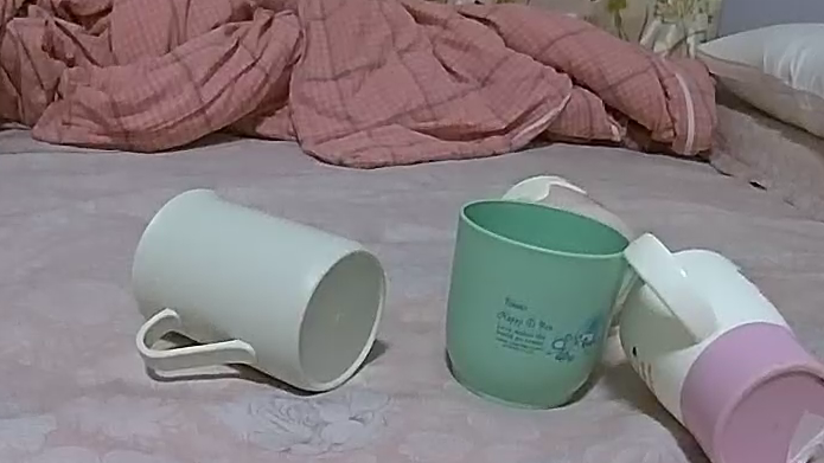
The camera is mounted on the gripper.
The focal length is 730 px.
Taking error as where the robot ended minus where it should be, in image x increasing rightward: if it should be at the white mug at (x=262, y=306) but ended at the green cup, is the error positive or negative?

positive

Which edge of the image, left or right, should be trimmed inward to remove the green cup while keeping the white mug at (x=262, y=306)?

right

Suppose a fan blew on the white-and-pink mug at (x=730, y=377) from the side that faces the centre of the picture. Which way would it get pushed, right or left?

right

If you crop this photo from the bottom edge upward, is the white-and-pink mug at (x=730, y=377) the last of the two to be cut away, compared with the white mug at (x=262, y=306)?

no

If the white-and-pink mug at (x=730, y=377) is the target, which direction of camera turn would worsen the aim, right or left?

left

